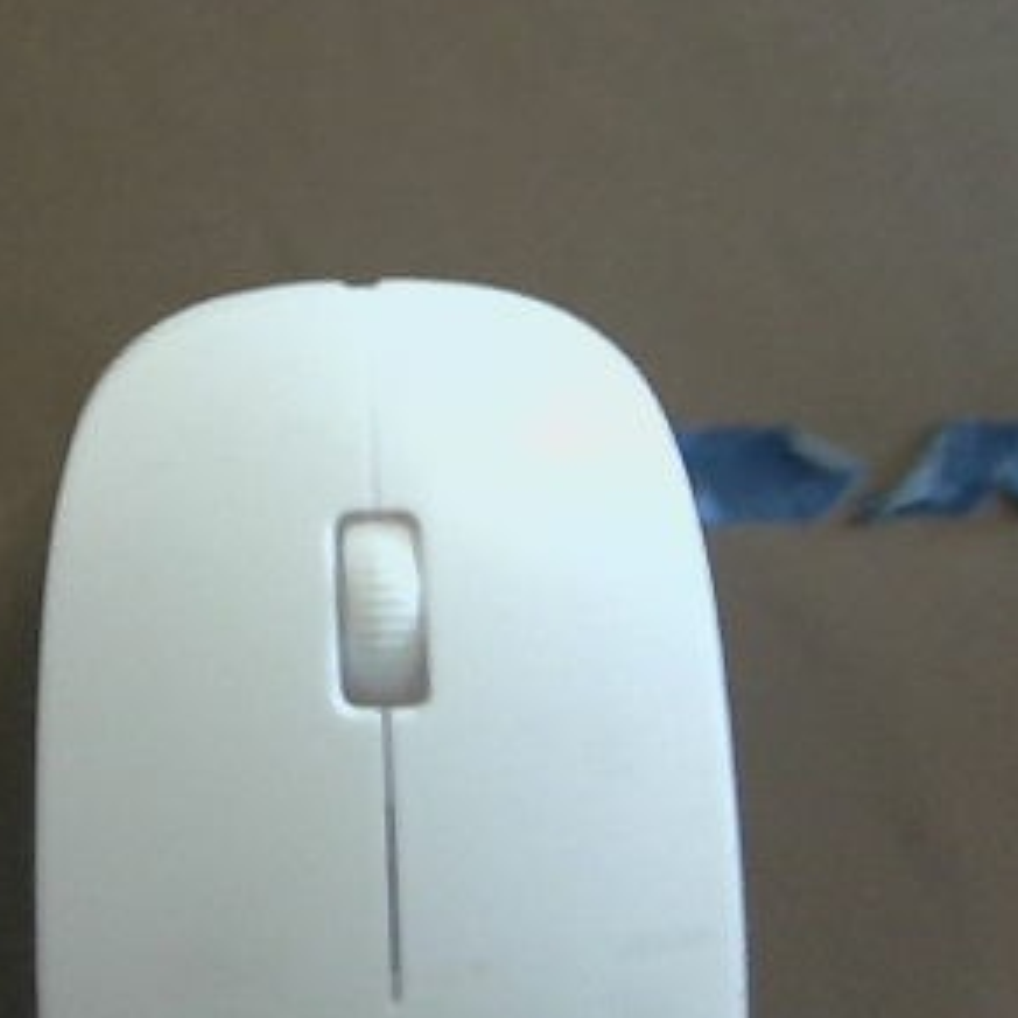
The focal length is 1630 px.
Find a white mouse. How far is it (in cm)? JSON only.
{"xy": [390, 774], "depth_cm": 11.2}
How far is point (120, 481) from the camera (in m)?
0.118
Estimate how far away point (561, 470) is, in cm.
11.8
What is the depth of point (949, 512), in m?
0.166
